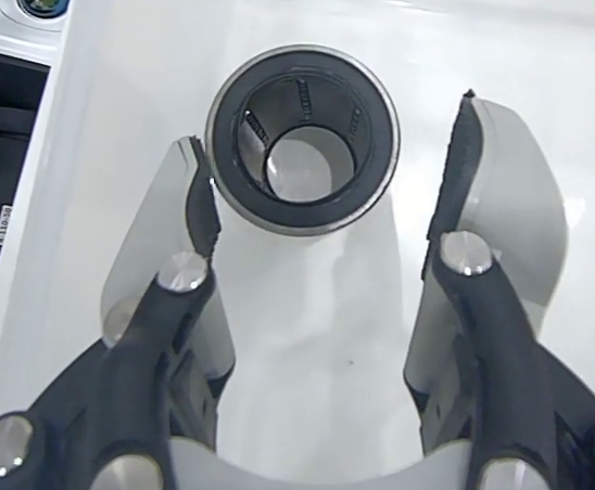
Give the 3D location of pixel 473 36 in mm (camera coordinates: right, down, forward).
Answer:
(70, -84, 195)

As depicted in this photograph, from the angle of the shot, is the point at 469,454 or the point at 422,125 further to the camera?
the point at 422,125

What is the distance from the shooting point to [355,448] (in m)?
0.20

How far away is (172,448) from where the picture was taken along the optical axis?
7.1 centimetres

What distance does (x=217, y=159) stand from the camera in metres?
0.14

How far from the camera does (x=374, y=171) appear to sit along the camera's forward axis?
0.13 metres

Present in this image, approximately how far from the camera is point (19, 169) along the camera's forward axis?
1.756ft

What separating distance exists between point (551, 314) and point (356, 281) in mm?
75

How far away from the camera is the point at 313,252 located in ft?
0.66

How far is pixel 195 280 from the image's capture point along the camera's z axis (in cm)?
9.1

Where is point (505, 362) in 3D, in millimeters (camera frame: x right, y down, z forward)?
(29, 17, 75)

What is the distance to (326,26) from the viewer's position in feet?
0.66

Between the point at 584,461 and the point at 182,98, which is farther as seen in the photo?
the point at 182,98

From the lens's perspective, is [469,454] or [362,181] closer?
[469,454]

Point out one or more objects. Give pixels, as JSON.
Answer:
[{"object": "dark ring-shaped bearing sleeve", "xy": [304, 155]}]

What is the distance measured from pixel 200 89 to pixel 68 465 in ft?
0.50

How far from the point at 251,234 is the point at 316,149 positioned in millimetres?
41

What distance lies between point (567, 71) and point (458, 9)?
0.05 m
